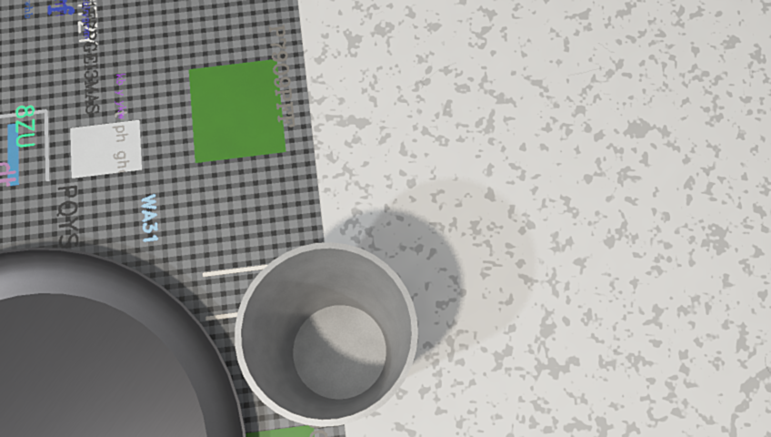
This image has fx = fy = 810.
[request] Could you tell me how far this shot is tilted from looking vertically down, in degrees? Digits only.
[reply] 15
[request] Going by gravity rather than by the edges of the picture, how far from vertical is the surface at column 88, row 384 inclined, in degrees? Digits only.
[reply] 90
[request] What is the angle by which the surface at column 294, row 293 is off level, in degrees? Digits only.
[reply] 82
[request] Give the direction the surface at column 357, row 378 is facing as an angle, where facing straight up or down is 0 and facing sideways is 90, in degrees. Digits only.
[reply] 0
